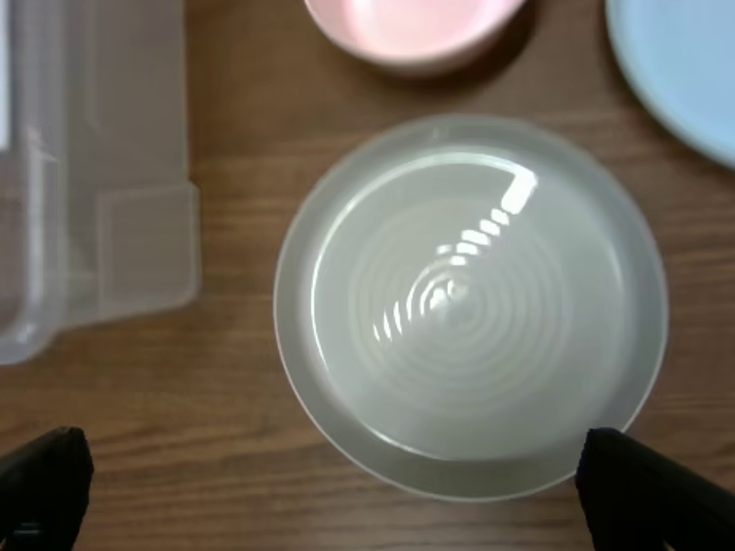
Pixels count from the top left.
hey which is further back, the spot at <342, 81> or the spot at <62, 253>
Reply in plain English.
It would be the spot at <342, 81>.
Checking: how far is the spot at <531, 150> from my camera right now? I need it in centimeters. Reply in plain English.
26.5 centimetres from the camera.
Compute the norm of the vector from the spot at <238, 99> to the spot at <529, 96>. I need it in centimeters. Reply in plain English.
roughly 16.4 centimetres
